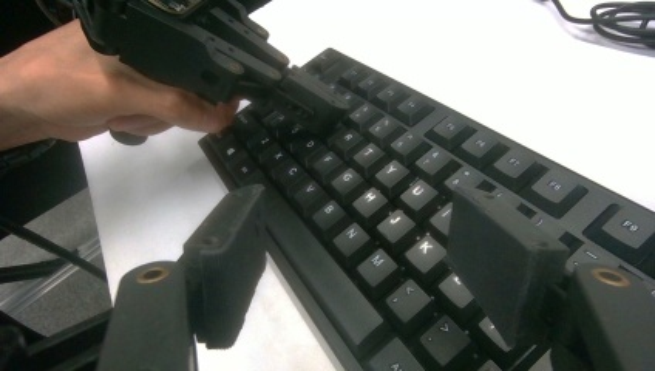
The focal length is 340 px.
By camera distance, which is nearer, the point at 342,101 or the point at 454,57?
the point at 342,101

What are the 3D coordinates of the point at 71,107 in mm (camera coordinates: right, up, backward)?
(-140, 43, -183)

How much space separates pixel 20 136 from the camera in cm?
20.4

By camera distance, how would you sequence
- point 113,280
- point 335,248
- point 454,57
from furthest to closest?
1. point 454,57
2. point 113,280
3. point 335,248

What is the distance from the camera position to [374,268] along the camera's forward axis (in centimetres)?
14.4

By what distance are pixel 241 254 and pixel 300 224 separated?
9.7cm

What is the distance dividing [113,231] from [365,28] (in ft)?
0.873

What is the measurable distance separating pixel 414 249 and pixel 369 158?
0.058m

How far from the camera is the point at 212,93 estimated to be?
0.542ft

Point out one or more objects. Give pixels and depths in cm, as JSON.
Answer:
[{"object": "space bar", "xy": [325, 274], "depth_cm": 15.2}]

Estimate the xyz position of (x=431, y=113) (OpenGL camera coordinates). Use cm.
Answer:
(6.0, 4.1, -19.1)

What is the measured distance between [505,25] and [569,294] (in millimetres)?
252

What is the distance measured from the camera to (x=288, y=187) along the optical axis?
0.618 ft

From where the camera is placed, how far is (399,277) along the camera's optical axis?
140 millimetres

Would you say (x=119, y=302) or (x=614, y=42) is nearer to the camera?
(x=119, y=302)

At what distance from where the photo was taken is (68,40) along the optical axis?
0.178 meters

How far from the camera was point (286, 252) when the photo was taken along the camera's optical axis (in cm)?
16.7

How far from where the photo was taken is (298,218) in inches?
6.90
